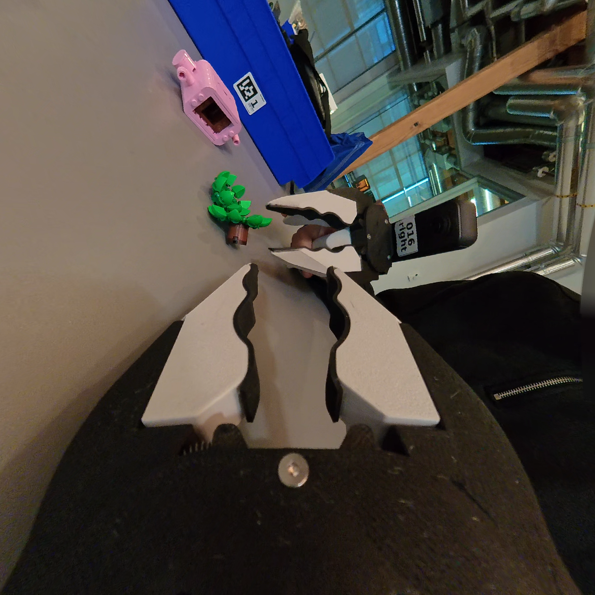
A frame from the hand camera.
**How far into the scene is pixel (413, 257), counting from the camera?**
270 mm

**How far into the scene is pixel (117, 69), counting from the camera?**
168 mm

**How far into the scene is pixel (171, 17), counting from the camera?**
295 mm

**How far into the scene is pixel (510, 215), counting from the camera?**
2677 mm

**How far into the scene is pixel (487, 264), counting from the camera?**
3035 mm

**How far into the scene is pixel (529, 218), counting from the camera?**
2692 mm

